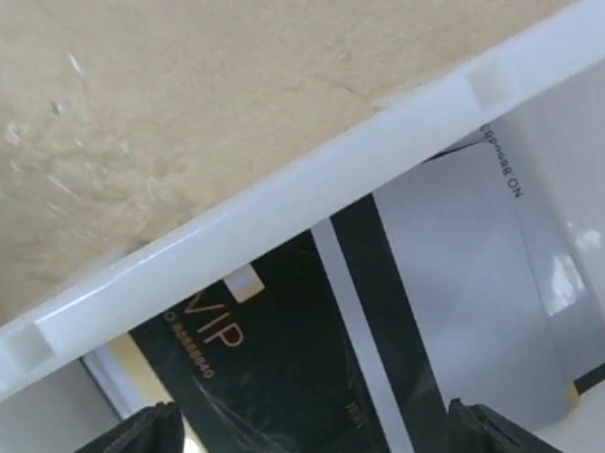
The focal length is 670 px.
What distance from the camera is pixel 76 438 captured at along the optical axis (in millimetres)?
172

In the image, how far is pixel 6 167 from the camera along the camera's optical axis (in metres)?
0.187

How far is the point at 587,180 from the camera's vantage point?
0.175 m

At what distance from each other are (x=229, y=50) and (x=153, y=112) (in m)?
0.027

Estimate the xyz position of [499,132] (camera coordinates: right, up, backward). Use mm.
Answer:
(57, 27, -194)

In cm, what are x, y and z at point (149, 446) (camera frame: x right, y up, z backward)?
(-2.8, -4.0, -12.0)

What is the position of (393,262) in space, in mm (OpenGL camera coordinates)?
(27, -11, -195)

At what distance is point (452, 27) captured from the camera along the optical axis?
0.624 feet

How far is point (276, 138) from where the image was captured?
190 mm

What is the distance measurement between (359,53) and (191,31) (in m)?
0.046

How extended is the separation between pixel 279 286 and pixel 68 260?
0.195 feet

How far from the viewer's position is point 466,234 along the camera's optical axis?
197 mm

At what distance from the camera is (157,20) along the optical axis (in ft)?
0.607

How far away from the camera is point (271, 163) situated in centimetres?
19.1

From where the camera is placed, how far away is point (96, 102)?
0.186 metres

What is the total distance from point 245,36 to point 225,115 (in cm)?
2.2
